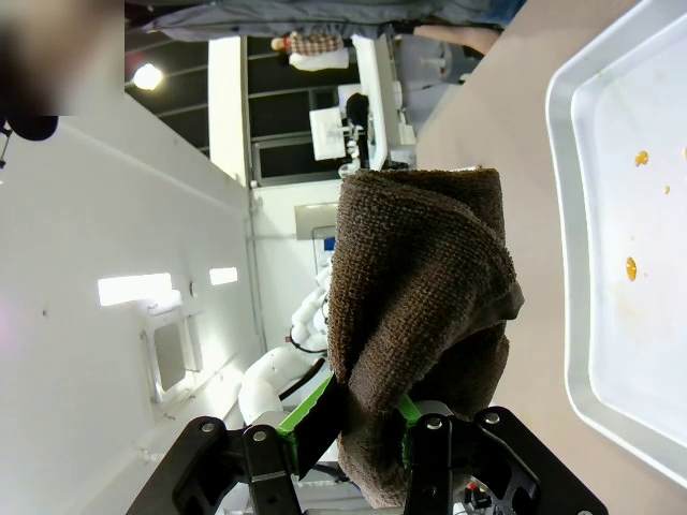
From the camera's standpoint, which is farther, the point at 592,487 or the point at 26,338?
the point at 26,338

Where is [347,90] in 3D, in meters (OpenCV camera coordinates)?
(0.045, -2.530, 5.288)

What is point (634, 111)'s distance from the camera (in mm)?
251

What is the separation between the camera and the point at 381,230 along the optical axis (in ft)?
0.38

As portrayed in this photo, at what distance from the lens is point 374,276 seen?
0.12 metres

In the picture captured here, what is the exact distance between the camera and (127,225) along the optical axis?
2.60 m

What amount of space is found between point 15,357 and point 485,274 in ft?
6.80

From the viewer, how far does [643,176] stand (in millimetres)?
259

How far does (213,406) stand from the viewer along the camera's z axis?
11.918ft

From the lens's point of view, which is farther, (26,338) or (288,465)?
(26,338)

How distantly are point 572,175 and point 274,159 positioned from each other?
19.490 ft

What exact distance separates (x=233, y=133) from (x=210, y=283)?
2.32 m

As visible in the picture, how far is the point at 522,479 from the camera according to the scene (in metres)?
0.08

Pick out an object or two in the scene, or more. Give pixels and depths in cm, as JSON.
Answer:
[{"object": "cloth", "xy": [419, 291], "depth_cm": 11.2}, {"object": "tray", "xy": [644, 355], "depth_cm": 27.2}]

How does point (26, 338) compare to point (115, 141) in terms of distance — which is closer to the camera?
point (26, 338)

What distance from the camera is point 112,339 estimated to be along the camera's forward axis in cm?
223.4

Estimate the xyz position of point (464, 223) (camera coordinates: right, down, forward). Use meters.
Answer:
(0.035, -0.012, 0.111)

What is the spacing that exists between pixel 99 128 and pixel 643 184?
2933 mm
